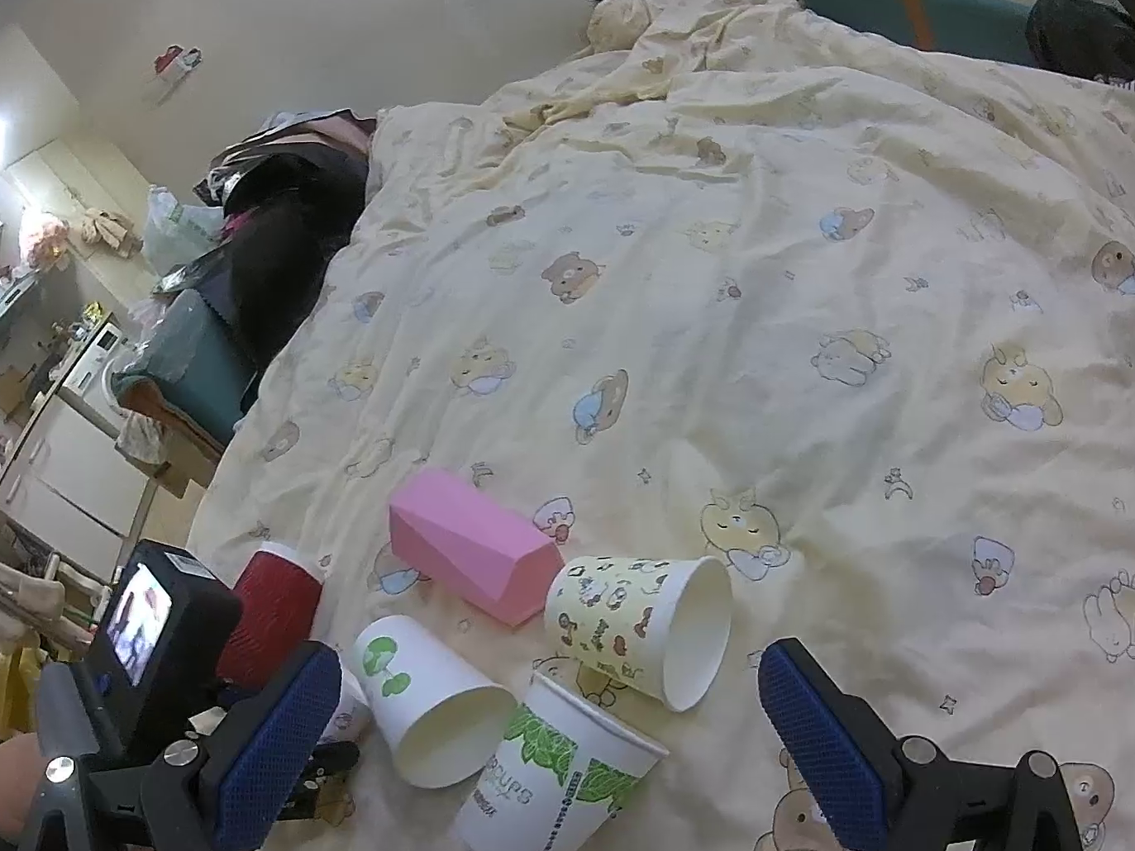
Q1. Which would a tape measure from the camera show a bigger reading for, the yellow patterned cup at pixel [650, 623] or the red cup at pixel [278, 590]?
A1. the red cup

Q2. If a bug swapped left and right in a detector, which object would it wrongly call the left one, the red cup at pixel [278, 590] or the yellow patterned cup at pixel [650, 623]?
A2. the yellow patterned cup

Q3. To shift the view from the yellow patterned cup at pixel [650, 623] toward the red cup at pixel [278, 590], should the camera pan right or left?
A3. left

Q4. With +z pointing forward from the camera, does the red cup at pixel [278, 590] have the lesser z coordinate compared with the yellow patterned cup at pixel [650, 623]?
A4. no

